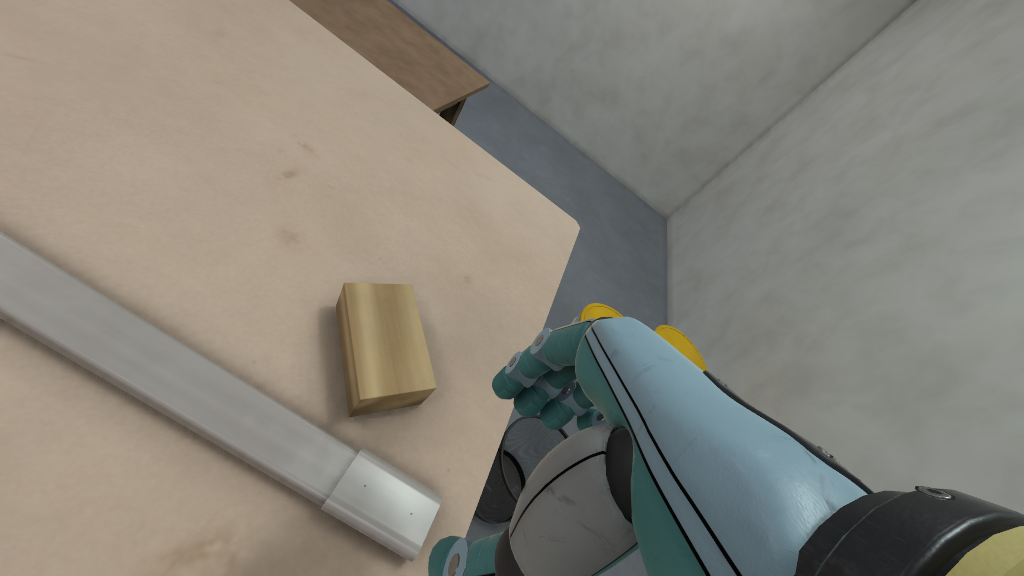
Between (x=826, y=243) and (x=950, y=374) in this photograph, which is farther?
(x=826, y=243)

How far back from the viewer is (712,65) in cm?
266.3

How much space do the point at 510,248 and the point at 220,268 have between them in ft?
1.244

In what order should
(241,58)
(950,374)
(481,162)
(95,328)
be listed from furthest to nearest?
(950,374)
(481,162)
(241,58)
(95,328)

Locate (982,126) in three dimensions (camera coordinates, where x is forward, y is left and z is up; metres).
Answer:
(1.349, -1.728, 0.593)

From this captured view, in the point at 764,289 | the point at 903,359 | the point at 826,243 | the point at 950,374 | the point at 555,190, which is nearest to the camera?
the point at 950,374

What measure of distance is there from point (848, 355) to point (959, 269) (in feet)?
1.268

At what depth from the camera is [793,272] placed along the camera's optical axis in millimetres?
1697

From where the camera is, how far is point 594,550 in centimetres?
8.7

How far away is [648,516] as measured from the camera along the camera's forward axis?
0.238 ft

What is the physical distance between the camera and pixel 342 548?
0.925 ft

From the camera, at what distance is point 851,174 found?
1.766m

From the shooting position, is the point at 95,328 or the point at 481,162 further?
the point at 481,162

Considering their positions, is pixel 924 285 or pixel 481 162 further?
pixel 924 285

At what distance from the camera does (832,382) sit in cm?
124.5

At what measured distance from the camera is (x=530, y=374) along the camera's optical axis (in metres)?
0.189

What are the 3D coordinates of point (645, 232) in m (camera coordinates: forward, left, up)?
(2.998, -1.089, 0.453)

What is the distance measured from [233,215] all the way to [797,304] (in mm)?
1923

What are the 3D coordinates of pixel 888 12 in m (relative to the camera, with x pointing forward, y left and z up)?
(2.249, -2.304, 1.686)

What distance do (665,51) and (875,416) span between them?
8.744 ft

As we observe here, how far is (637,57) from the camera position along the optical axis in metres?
2.774

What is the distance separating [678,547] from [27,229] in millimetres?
486

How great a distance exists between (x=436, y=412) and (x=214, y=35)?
63.1 centimetres
